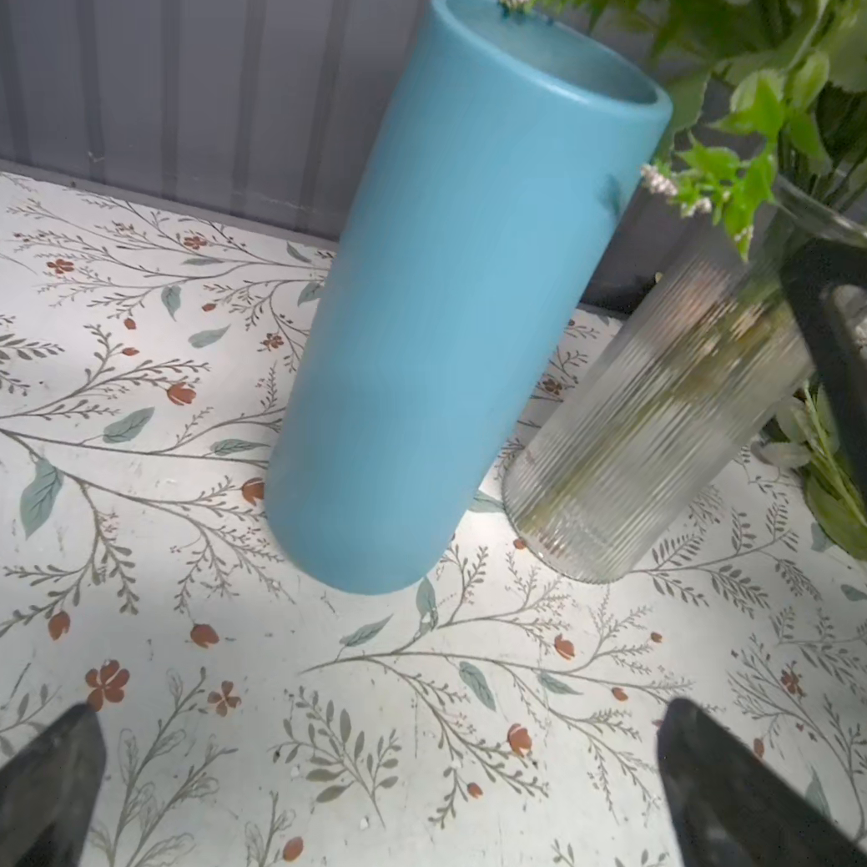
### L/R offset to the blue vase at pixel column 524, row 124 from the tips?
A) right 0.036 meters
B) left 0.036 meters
A)

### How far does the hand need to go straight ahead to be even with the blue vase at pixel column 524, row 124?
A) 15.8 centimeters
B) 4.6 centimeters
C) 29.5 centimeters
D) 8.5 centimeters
D)

